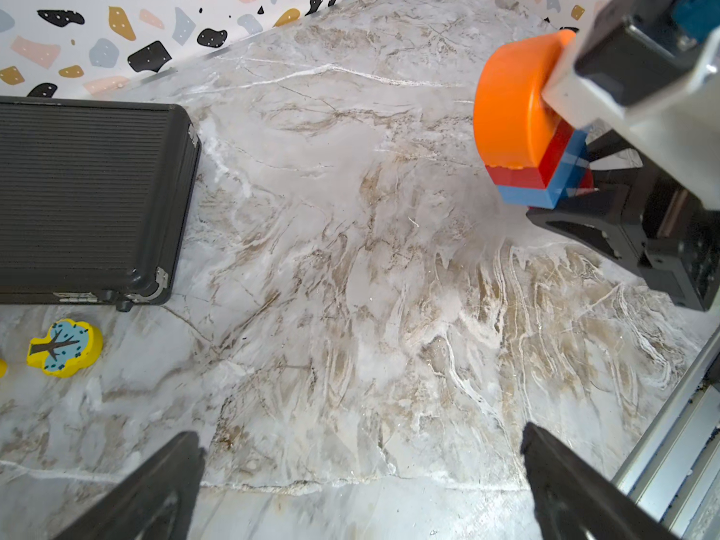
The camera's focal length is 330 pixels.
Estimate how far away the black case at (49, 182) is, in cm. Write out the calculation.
Real span ≈ 20.7 cm
Endpoints: (45, 302), (52, 99)
Apparent span = √((52 − 45)² + (302 − 99)²) = 203 px
Depth = focal length × real span ÷ apparent span = 330 × 20.7 ÷ 203 = 33.7 cm
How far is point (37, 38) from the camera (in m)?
0.40
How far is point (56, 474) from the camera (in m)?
0.27
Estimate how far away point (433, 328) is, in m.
0.35
